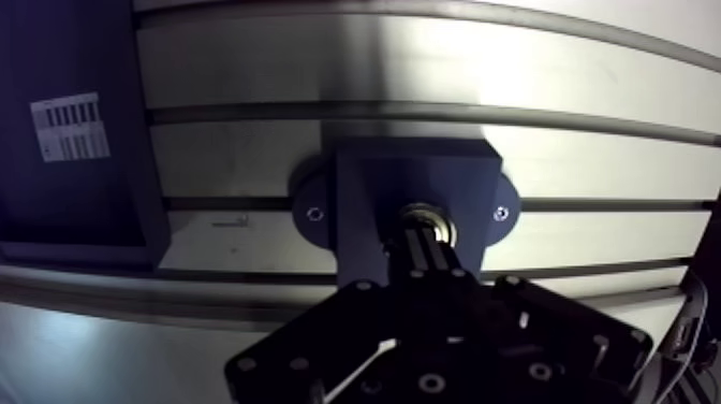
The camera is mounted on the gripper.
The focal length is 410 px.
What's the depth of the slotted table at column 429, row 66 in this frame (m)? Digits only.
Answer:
0.178
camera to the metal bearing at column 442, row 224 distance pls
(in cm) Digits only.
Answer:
18.0
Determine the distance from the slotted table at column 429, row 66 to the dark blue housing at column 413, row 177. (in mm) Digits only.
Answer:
52
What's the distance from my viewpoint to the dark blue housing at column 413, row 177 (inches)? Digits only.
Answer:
7.0
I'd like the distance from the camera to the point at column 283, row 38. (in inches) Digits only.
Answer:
6.7
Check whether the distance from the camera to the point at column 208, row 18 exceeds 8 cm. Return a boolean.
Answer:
true
